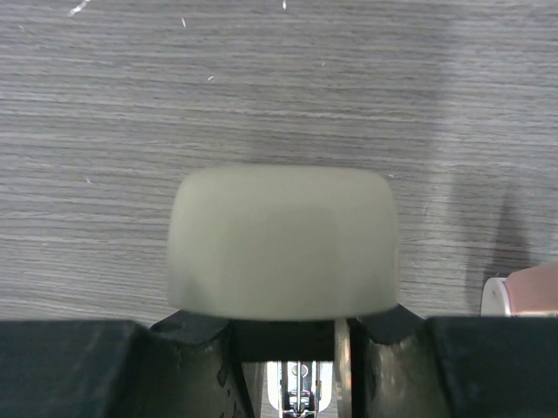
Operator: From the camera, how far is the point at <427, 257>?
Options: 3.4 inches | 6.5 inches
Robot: 6.5 inches
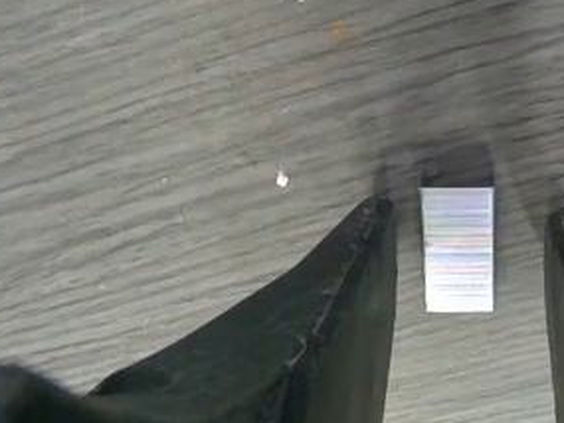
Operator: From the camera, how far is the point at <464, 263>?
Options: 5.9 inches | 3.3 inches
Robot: 5.9 inches
